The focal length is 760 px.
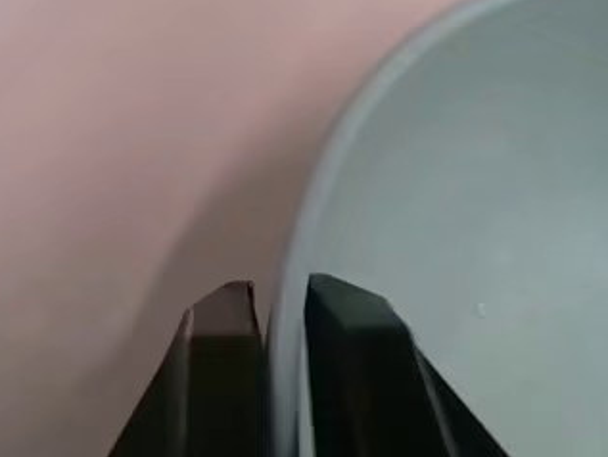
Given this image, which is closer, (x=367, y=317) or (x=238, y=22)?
(x=367, y=317)

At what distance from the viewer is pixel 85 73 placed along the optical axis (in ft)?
0.440

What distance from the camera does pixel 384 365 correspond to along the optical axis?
0.232 feet

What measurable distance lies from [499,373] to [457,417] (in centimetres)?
6.0

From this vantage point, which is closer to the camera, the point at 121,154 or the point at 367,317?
the point at 367,317

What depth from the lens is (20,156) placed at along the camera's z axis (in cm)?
12.5

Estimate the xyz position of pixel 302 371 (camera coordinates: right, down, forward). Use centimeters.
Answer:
(0.0, 1.5, 7.7)

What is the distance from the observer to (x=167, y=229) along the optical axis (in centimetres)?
12.6

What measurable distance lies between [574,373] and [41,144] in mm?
98

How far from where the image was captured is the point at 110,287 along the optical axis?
0.121 m

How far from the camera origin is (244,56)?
143mm

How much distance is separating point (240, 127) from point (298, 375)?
0.070 meters

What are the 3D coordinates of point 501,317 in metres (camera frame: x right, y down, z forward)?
(0.032, 0.015, 0.128)

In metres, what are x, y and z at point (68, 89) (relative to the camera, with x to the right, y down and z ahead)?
(-0.042, -0.025, 0.132)

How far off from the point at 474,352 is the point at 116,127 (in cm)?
7.2

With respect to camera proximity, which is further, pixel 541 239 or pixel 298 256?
pixel 541 239

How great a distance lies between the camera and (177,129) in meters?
0.134

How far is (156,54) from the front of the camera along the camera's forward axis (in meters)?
0.139

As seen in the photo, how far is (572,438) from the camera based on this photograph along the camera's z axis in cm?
12.8

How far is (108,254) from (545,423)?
0.077 m
